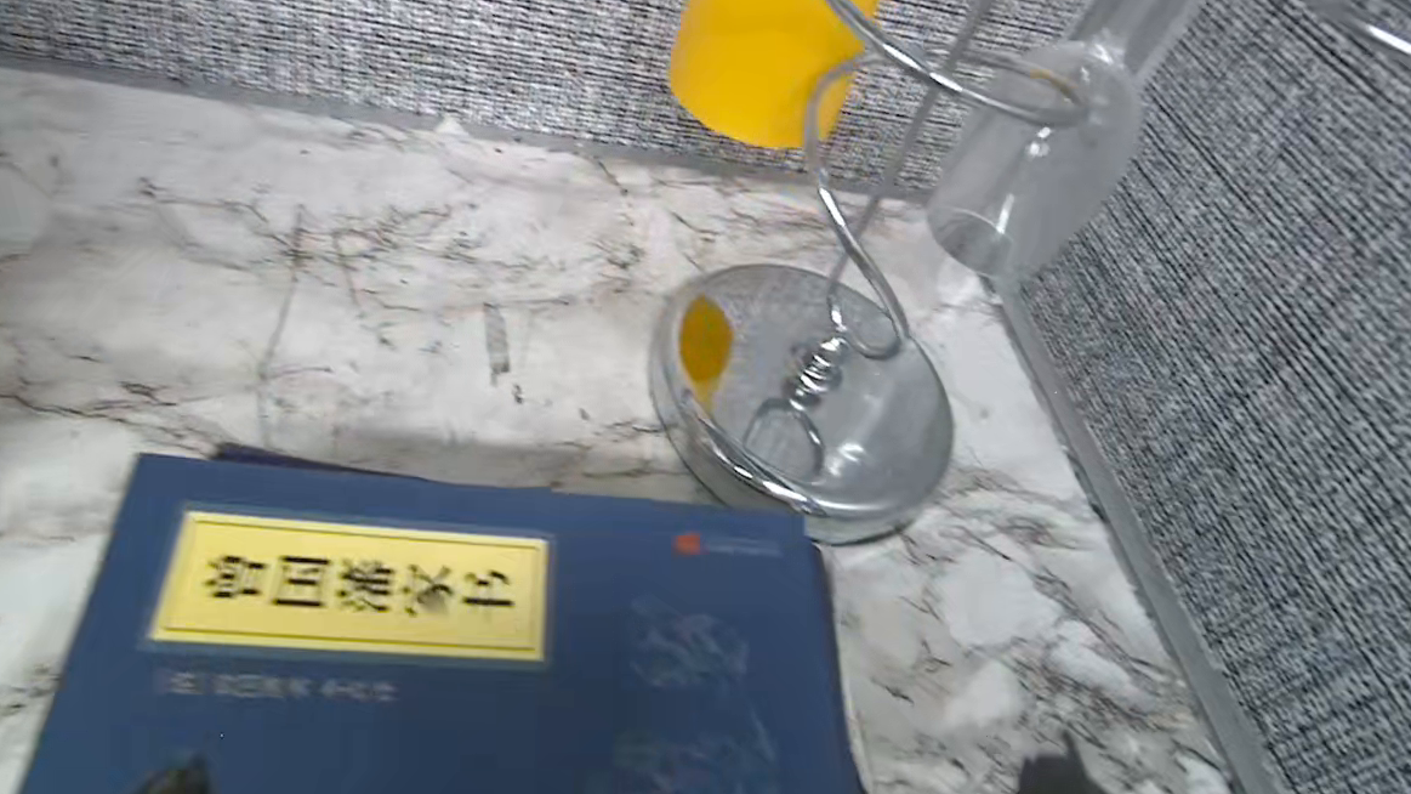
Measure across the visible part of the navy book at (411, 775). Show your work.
Real span ≈ 19.9 cm
Edges: (26, 778), (856, 773)
Span in pixels = sqrt((856 - 26)^2 + (778 - 773)^2) = 830 px
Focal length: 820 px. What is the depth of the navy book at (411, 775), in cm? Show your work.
Depth = focal length * real span / span in pixels = 820 * 19.9 / 830 = 19.7 cm
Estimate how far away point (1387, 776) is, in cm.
35.3
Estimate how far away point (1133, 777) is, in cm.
32.0
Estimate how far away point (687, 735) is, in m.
0.220
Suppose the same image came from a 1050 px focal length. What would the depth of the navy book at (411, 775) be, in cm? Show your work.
Depth = focal length * real span / span in pixels = 1050 * 19.9 / 830 = 25.2 cm
